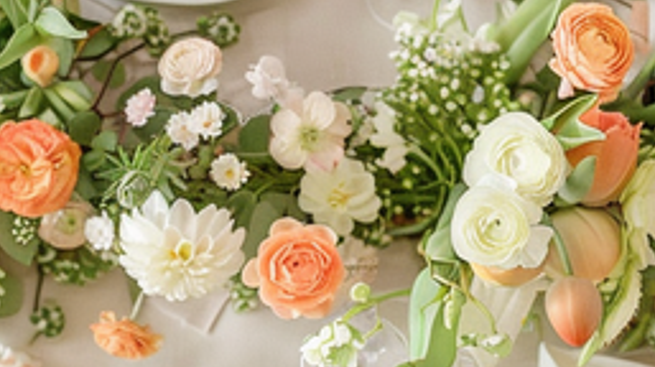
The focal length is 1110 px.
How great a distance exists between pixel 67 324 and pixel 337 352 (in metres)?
0.49

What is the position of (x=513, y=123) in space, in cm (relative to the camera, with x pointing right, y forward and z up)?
(18, 110, 6)

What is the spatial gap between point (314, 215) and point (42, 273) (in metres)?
0.37

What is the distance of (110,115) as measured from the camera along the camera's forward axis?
4.63 feet

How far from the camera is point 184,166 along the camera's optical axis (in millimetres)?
1264

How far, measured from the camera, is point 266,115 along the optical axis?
4.40ft

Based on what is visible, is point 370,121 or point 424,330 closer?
point 424,330

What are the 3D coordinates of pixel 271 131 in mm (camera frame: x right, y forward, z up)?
(-67, 1312, 61)

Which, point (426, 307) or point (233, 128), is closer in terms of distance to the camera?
point (426, 307)

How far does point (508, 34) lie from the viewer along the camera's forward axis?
139 cm

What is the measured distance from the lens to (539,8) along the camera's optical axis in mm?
1356

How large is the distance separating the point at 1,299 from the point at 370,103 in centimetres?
52

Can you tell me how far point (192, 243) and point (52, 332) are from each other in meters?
0.34

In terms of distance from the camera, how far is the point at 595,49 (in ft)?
3.61

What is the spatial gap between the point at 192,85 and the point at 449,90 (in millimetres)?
301

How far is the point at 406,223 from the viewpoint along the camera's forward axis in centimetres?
142

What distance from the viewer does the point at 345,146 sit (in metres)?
1.37

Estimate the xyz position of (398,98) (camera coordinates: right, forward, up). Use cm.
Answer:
(8, 134, 10)

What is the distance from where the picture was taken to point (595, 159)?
3.61 feet

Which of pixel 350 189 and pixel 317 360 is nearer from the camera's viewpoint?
pixel 317 360

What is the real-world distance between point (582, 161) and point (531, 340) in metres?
0.45
